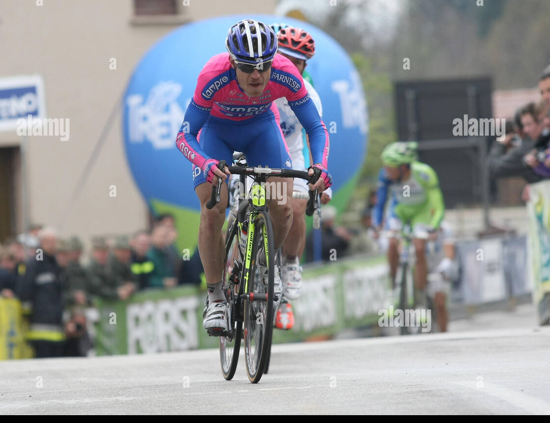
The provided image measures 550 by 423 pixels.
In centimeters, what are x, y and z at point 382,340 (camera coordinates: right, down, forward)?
(102, 122, 1055)

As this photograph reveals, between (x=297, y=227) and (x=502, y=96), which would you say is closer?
(x=297, y=227)

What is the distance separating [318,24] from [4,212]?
78.4 feet

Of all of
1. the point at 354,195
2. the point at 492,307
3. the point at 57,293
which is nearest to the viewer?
the point at 57,293

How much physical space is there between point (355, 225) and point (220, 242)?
22774 mm

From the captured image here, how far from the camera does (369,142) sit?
43435 mm

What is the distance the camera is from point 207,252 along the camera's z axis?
24.4 ft

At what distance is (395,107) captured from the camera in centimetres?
2016

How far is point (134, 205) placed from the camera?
76.6 feet

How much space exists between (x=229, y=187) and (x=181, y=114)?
7082 millimetres

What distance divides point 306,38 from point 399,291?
539cm

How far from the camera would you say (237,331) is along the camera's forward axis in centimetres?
712

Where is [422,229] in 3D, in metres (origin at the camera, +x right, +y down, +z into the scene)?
(1.77, 0.21, 13.41)

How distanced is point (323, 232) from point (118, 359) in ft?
26.5

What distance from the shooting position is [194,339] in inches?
550

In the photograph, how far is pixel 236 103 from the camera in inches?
280

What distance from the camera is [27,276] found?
12338 millimetres

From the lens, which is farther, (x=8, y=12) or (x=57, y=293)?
(x=8, y=12)

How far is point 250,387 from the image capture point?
680 cm

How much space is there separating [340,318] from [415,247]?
3163mm

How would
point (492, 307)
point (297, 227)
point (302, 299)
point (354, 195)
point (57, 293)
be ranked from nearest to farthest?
1. point (297, 227)
2. point (57, 293)
3. point (302, 299)
4. point (492, 307)
5. point (354, 195)

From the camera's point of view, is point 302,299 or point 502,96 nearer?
point 302,299

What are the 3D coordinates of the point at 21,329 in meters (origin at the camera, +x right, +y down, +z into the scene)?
(-2.85, 1.33, 12.52)
